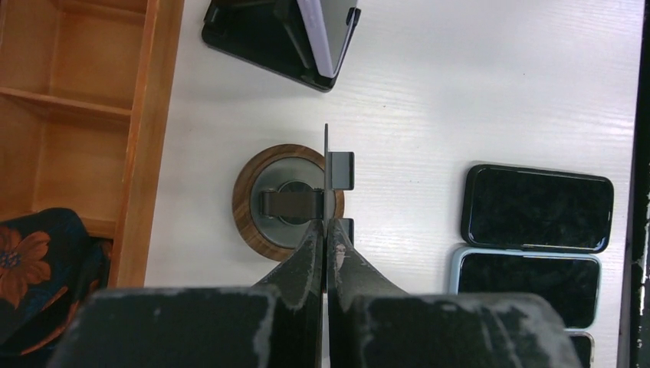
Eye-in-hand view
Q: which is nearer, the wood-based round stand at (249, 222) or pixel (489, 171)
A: That would be the wood-based round stand at (249, 222).
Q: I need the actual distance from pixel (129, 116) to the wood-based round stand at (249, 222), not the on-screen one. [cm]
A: The distance is about 11.0 cm.
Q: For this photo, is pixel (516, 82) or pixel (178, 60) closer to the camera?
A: Pixel (178, 60), it seems.
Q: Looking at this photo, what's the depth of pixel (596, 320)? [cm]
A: Maybe 33.0 cm.
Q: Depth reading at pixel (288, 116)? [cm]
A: Maybe 28.1 cm.
